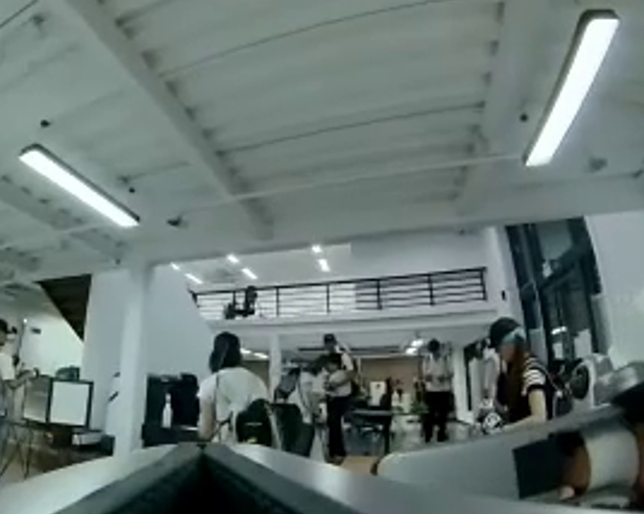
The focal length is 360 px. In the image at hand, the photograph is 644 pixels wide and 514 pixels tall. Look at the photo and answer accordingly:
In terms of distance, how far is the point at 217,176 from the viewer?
2.629 m

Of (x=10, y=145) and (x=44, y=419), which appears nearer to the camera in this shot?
(x=10, y=145)

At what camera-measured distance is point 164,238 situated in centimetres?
396.0

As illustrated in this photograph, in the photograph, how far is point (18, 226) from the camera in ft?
10.762

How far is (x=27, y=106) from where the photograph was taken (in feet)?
5.877

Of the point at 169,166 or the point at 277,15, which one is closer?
the point at 277,15

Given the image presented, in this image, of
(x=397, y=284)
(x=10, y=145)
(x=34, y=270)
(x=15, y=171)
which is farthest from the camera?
(x=397, y=284)

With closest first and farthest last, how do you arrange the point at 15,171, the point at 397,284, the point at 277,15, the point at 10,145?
the point at 277,15, the point at 10,145, the point at 15,171, the point at 397,284

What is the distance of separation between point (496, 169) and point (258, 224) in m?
2.195

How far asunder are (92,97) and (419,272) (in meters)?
6.535

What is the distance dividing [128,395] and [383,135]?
3615 mm

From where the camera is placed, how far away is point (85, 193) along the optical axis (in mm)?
2316

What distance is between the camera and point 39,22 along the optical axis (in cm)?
130.7

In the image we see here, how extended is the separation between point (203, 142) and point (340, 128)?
0.975 meters

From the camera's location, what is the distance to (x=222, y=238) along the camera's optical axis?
3.835 m

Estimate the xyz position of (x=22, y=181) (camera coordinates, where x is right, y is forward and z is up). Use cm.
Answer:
(-266.7, 253.4, 74.9)

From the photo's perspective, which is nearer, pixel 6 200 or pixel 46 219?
pixel 6 200

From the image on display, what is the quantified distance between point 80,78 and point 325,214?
2621 millimetres

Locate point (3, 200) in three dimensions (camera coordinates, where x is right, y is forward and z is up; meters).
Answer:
(-2.859, 2.467, 0.571)

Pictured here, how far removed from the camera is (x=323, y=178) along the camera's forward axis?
3.208 metres

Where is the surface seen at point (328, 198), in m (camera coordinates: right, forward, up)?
(0.068, 3.588, 0.568)

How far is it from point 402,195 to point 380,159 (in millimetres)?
733

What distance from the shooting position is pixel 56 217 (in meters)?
3.082
